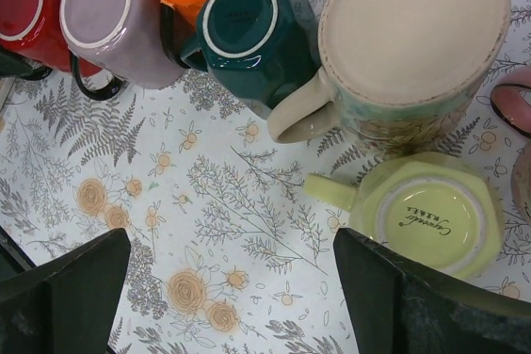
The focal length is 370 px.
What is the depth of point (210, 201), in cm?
34.1
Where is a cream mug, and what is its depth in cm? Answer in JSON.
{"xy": [412, 31], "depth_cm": 15.3}
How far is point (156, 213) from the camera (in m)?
0.364
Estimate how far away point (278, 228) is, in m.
0.317
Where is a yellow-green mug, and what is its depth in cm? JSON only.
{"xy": [425, 205], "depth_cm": 17.7}
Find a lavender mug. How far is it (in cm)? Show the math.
Position in the image: (109, 6)
Endpoints: (67, 44), (158, 13)
Size in pixels = sqrt((158 - 67)^2 + (44 - 13)^2) = 96 px
True size: about 7.8 cm
Distance = focal length * true size / size in pixels = 370 * 7.8 / 96 = 30.1 cm
